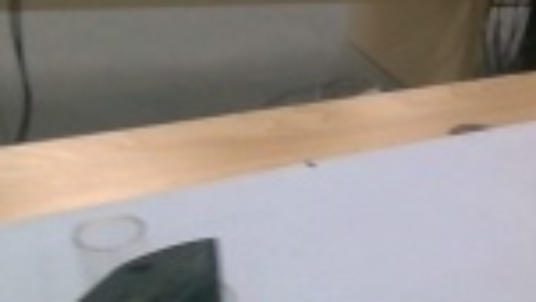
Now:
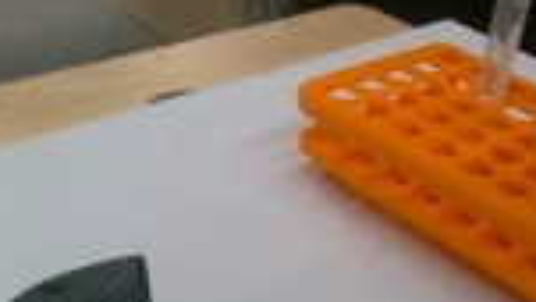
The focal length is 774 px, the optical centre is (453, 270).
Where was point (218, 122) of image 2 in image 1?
[520, 158]
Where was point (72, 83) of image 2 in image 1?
[384, 107]
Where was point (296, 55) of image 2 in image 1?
out of view
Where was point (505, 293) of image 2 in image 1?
out of view
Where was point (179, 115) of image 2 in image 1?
[486, 147]
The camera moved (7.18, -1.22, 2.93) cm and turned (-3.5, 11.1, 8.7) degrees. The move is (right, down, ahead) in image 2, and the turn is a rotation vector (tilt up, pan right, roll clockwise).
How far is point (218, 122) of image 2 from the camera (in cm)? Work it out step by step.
In image 1: (520, 158)
Lens distortion: small
Corrected for the turn = (520, 158) rotated by (3.5, -11.1, -8.7) degrees = (348, 111)
Disparity in x = 348 - 218 = 130 px
Pixels from centre = 348 - 453 = -105 px
Depth = (focal length · move right - pixels from centre · move ahead) / disparity = (774 · 7.18 - (-105) · 2.93) / 130 = (5557.32 - (-307.65)) / 130 = 5864.97 / 130 = 45.1 cm
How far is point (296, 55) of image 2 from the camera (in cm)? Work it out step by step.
In image 1: out of view, so can't triangulate
Depth ≈ 58.4 cm
